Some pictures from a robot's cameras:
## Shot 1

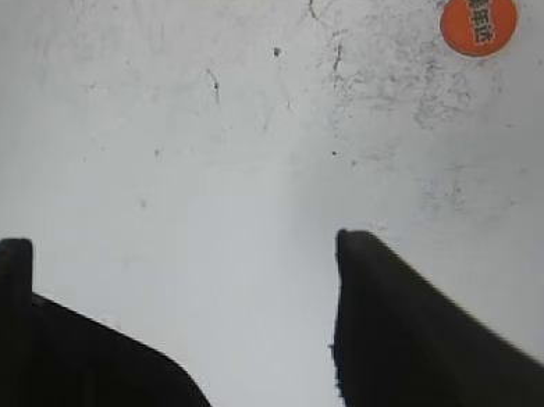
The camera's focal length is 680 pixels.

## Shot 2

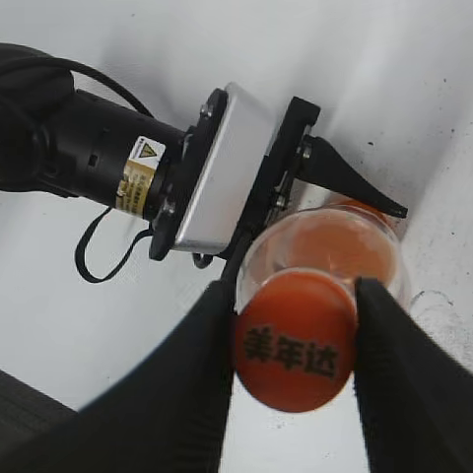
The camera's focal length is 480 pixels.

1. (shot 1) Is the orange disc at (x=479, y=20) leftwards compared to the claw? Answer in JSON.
{"answer": false}
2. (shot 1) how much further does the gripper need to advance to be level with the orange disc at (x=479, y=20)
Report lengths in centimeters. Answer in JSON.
{"answer_cm": 18.0}
